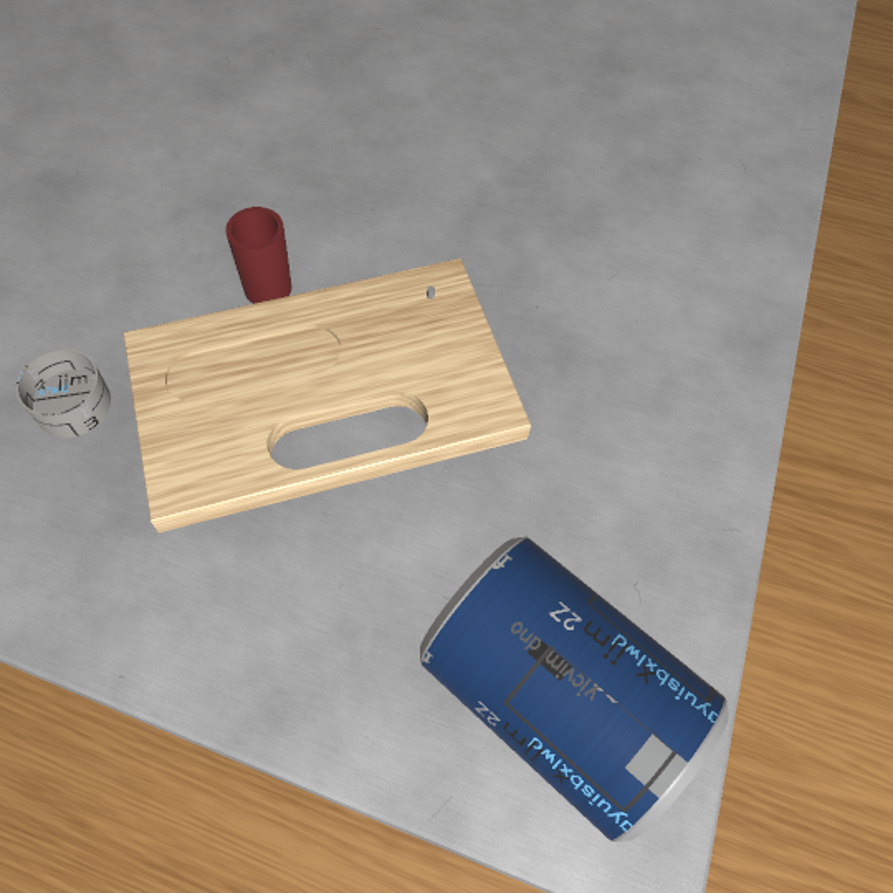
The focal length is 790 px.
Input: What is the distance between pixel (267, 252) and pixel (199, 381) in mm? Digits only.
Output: 81
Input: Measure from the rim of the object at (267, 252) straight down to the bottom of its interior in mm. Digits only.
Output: 46
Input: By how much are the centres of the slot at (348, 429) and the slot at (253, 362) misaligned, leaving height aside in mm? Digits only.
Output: 69
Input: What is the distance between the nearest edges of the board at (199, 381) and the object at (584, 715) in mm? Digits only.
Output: 71
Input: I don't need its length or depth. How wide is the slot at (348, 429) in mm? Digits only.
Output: 33
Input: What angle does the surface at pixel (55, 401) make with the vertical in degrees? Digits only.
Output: 90
